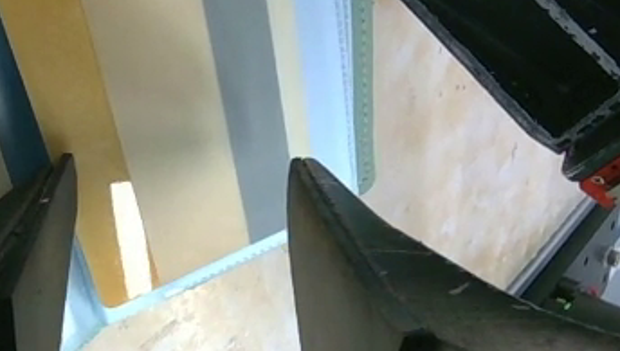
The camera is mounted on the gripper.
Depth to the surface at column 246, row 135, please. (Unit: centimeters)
About 16.9 cm.
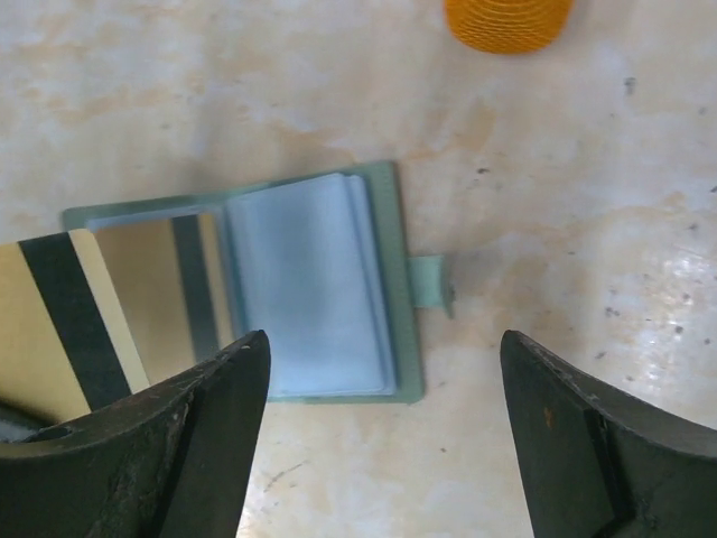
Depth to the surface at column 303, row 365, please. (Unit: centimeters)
About 22.3 cm.
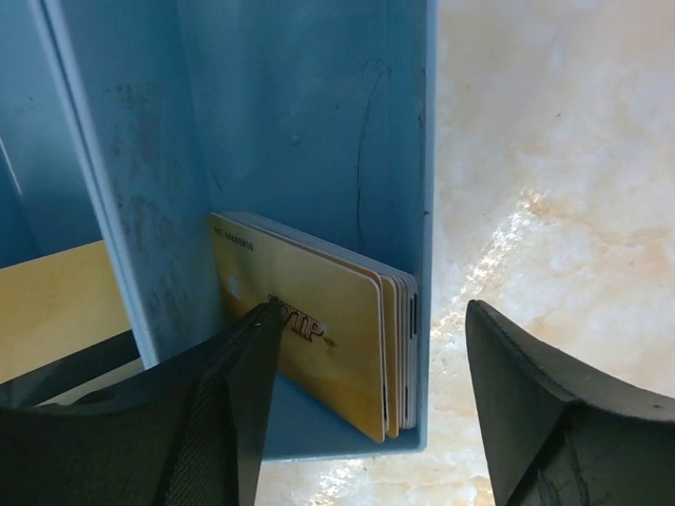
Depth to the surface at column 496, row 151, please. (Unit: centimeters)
About 16.8 cm.
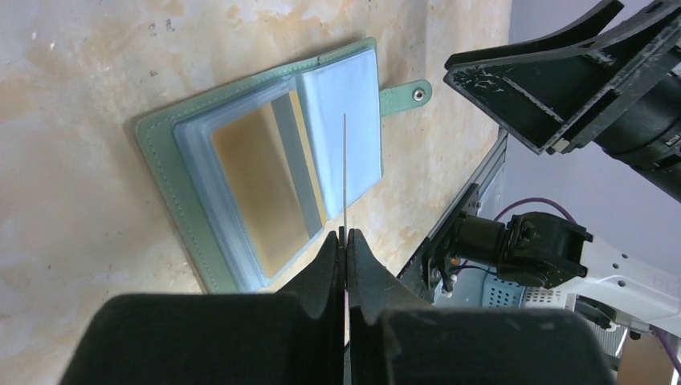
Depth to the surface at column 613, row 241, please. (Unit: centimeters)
About 65.3 cm.
